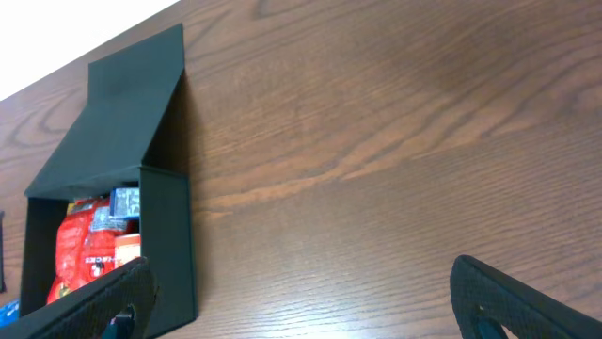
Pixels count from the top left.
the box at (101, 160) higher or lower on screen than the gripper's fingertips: Higher.
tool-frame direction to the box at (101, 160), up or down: Down.
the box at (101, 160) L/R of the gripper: Left.
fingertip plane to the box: 27.0 centimetres.
